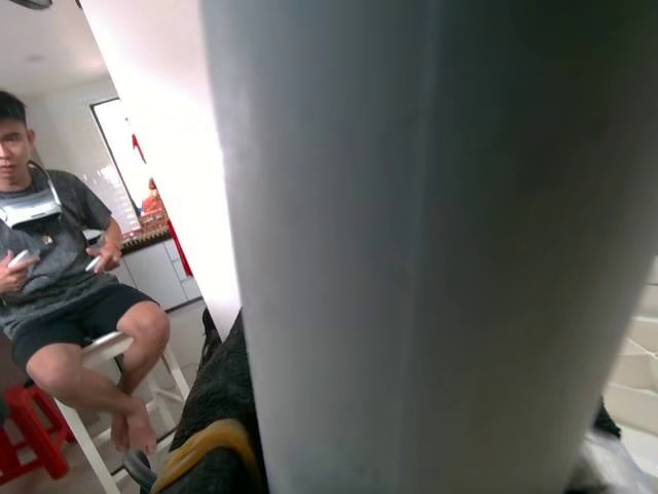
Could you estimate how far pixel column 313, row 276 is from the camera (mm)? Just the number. 54
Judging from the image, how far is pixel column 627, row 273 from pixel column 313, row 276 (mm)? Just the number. 41
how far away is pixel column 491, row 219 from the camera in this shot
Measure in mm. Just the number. 45
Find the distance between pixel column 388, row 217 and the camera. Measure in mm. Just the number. 47
